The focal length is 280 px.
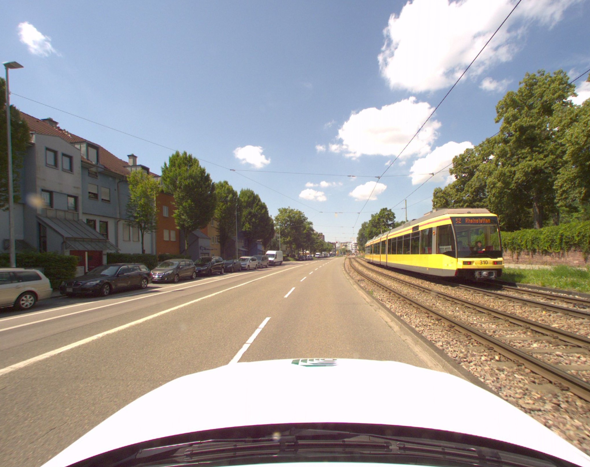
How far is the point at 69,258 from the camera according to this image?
52.6ft

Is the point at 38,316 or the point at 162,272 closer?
the point at 38,316

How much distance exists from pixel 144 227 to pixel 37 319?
874 inches

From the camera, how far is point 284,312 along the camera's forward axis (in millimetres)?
7316

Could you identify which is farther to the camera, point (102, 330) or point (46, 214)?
point (46, 214)

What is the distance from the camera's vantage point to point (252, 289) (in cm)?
1248

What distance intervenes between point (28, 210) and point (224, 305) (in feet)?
57.8

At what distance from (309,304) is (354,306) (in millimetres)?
1438

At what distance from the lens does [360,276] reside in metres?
18.6

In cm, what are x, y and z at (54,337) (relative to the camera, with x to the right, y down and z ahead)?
(-478, 206, 574)

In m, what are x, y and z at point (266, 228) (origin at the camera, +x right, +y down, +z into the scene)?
(-5.09, -0.78, 52.14)

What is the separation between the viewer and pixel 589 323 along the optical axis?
519 cm

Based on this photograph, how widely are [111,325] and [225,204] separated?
115ft

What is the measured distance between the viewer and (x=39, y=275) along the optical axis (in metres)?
11.1

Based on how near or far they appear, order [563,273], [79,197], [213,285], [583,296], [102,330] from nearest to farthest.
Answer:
[102,330] → [583,296] → [563,273] → [213,285] → [79,197]

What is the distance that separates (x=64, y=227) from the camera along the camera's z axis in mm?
18956

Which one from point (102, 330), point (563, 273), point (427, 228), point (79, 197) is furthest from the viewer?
point (79, 197)

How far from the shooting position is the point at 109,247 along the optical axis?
20004 mm

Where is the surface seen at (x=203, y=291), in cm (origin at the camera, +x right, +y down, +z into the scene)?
(-402, 257, 1246)

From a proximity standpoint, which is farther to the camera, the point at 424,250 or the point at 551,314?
the point at 424,250

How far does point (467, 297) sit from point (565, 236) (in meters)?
14.6

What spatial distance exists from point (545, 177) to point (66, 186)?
37752 mm

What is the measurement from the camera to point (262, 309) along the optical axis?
7816mm
